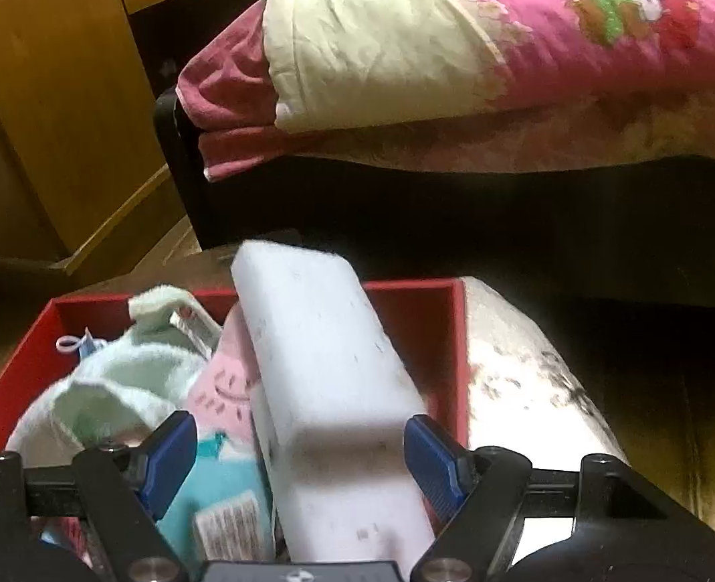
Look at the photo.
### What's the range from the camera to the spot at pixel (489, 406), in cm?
about 28.2 centimetres

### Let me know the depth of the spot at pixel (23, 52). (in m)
about 0.562 metres

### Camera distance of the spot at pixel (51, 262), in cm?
about 73.4 centimetres

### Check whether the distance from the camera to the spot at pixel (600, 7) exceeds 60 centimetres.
no

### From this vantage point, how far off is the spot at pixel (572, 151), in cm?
about 35.8 centimetres

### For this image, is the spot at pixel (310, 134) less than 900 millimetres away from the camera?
yes

